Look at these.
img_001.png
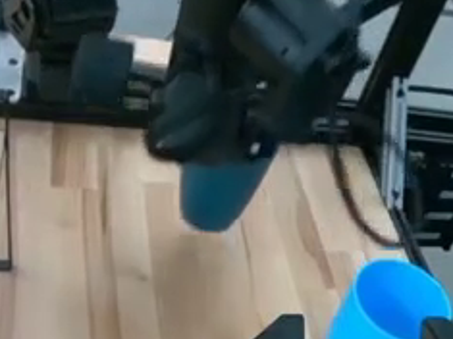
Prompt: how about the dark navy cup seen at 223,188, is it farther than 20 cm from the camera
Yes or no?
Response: yes

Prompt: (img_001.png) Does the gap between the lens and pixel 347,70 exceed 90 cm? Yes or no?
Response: no

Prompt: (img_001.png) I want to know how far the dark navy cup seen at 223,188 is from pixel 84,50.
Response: roughly 14.5 cm

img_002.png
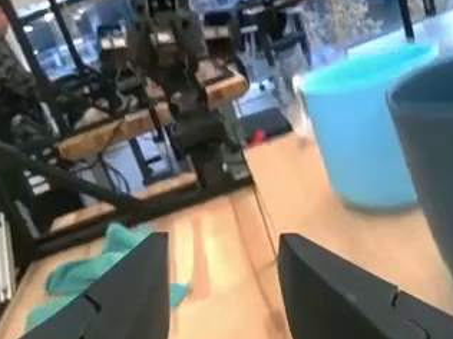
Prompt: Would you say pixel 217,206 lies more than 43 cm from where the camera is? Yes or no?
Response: yes

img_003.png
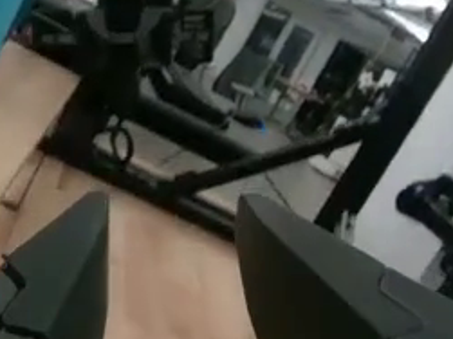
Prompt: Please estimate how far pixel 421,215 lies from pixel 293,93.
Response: roughly 396.5 cm

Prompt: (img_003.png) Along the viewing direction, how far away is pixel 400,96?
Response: roughly 79.5 cm

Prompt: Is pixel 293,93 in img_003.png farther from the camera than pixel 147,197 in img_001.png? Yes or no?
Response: yes

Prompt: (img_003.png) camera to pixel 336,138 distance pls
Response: roughly 85.5 cm

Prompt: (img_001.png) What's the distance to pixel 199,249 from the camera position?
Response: roughly 60.9 cm

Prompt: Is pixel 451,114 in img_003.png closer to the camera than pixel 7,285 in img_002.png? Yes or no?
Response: no

